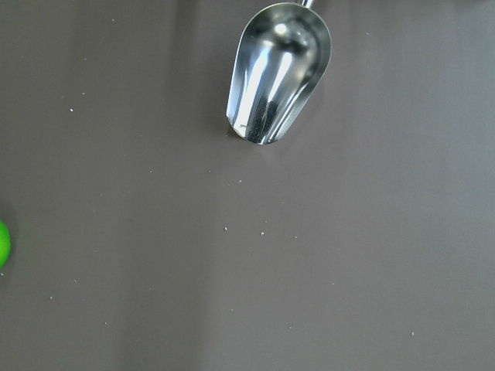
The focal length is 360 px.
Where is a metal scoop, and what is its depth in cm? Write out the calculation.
Location: (282, 59)
Opposite edges: (238, 49), (314, 87)
Size in pixels = sqrt((314 - 238)^2 + (87 - 49)^2) = 85 px
Physical size ≈ 9.0 cm
Distance = focal length * physical size / size in pixels = 360 * 9.0 / 85 = 38.1 cm
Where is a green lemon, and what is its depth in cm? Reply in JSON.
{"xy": [4, 232], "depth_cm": 37.9}
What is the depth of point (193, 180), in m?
0.403
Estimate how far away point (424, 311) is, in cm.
38.2
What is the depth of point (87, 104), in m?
0.416
